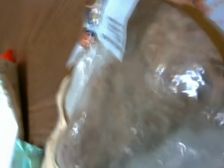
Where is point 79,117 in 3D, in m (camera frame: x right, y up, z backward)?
(-0.021, -0.022, -0.129)

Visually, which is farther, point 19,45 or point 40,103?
point 19,45

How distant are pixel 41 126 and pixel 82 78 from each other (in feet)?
0.41

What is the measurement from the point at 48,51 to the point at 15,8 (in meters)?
0.16

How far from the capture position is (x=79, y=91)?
0.429ft

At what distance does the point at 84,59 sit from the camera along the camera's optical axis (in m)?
0.13

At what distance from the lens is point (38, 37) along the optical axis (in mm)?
235

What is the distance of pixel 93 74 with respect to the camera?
0.409ft

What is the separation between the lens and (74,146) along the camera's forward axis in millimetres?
125

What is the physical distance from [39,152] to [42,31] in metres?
0.14

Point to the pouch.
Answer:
(165, 92)

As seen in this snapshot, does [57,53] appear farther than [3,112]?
No

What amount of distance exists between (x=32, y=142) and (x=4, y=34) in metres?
0.24

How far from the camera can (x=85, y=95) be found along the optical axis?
0.13 m

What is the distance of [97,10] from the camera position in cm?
11.1

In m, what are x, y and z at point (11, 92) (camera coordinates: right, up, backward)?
(-0.146, -0.012, -0.273)

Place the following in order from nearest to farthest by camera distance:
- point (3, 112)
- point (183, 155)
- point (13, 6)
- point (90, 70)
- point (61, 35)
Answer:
point (183, 155), point (90, 70), point (61, 35), point (3, 112), point (13, 6)

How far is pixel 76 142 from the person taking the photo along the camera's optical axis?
12.5 centimetres
